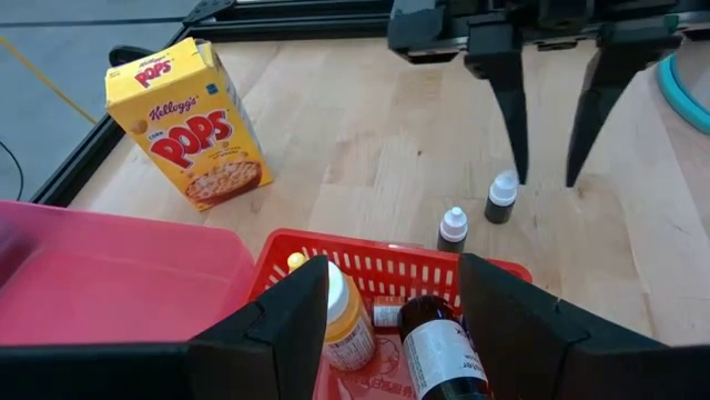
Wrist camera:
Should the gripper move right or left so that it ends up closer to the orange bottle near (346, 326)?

left

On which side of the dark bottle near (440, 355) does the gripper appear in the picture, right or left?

left

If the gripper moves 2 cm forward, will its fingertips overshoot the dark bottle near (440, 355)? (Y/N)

N

